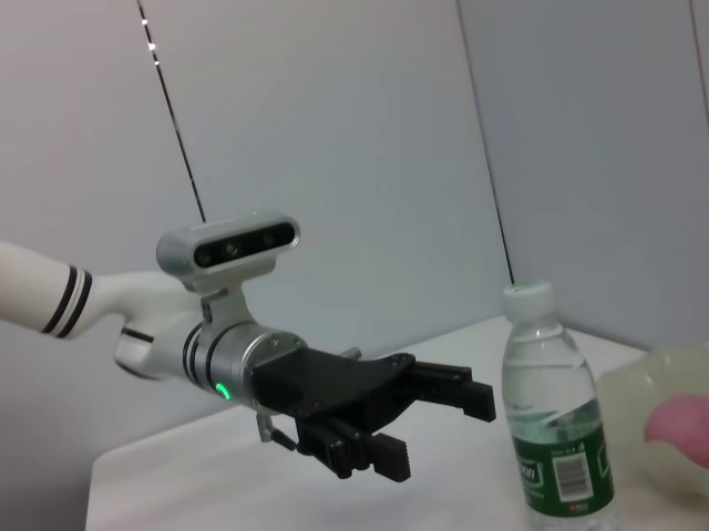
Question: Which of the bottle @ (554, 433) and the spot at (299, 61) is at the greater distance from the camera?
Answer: the spot at (299, 61)

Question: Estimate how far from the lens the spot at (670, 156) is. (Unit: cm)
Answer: 62.2 cm

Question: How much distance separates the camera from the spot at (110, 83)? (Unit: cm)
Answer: 80.1 cm

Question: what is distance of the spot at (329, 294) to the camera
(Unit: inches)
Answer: 35.8 in

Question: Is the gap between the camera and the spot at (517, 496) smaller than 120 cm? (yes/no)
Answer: yes

